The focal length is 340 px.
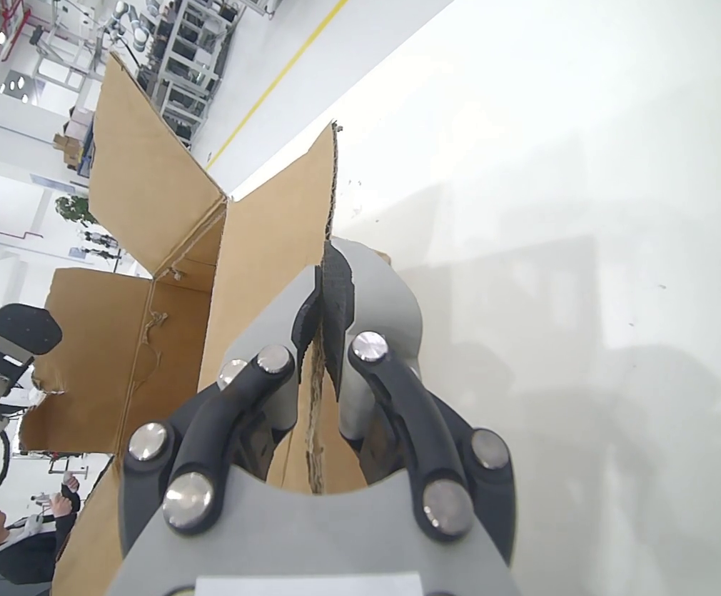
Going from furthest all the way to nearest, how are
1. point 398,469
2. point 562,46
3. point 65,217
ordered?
point 65,217 > point 562,46 > point 398,469

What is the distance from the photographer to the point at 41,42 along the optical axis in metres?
3.994

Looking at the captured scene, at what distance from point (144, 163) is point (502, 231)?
0.290m

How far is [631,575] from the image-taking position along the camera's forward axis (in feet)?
0.532

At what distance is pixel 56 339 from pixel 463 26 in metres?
0.479

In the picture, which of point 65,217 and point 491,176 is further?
point 65,217

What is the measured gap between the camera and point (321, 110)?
1815 millimetres

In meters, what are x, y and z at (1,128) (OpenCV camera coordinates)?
(-4.940, -2.303, 3.827)

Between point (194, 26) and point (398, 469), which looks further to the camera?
point (194, 26)

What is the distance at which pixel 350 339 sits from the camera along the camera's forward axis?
9.4cm

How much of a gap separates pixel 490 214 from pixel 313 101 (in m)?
2.038

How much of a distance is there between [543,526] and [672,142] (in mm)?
213

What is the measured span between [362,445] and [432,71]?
1.138ft

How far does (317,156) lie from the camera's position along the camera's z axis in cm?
16.8

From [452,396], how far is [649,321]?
0.409 ft

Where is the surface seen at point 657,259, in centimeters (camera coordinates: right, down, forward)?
(14.7, -1.9, 17.3)

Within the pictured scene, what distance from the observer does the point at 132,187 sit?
0.300 metres

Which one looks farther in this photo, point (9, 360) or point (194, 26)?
point (194, 26)

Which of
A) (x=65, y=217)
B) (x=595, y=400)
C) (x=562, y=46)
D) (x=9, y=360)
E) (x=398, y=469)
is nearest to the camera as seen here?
(x=398, y=469)

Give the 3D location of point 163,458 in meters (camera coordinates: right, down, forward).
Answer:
(-0.040, 0.032, 0.067)

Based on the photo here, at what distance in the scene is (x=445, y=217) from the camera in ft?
0.920

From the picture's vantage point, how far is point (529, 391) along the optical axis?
213 mm

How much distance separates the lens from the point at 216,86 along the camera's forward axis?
13.644 feet
